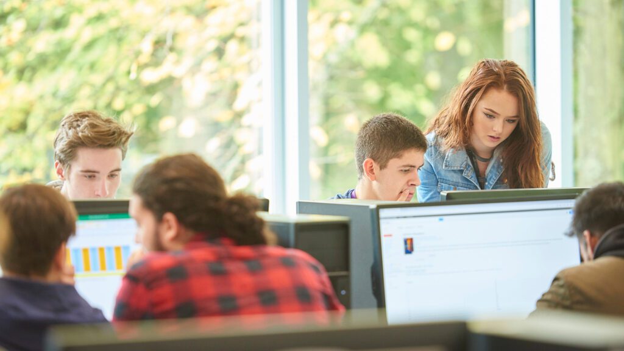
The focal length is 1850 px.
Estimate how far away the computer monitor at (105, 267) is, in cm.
390.6
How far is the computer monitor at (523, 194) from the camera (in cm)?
417.5
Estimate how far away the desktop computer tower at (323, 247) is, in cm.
385.5
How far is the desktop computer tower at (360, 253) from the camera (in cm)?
402.3
